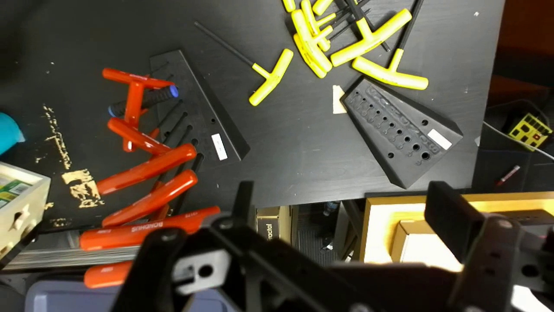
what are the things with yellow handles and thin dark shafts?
t-handle hex keys

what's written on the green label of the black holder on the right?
the label is white, not green

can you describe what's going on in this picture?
a dark, worn tabletop is seen from above with t-handle tools on it, some with red handles and some with yellow ones. two black wedge-shaped holders sit among them, and part of the gripper shows at the bottom. there's some clutter around the table's edges, including a box and a yellow gadget.

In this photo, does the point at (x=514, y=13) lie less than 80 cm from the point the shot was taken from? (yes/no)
no

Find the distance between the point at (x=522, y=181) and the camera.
150.0 cm

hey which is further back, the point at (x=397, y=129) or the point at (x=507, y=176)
the point at (x=507, y=176)

